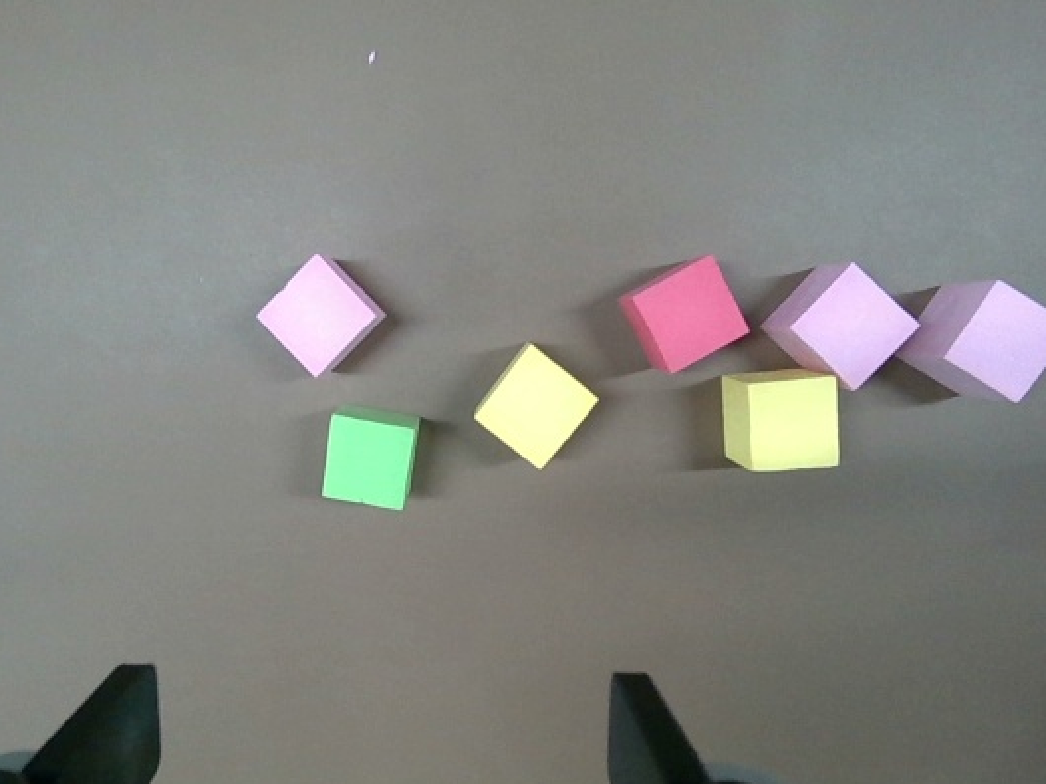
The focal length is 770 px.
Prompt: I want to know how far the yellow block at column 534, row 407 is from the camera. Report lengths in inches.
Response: Somewhere near 20.9 in.

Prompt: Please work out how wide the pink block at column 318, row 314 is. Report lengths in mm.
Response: 65 mm or so.

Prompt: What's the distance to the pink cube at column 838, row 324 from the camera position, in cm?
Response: Estimated at 51.2 cm.

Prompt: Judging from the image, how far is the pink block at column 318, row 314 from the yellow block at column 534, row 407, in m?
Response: Just about 0.162 m.

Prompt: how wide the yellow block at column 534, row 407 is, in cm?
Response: 6.0 cm wide.

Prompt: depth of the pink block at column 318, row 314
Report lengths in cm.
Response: About 53.0 cm from the camera.

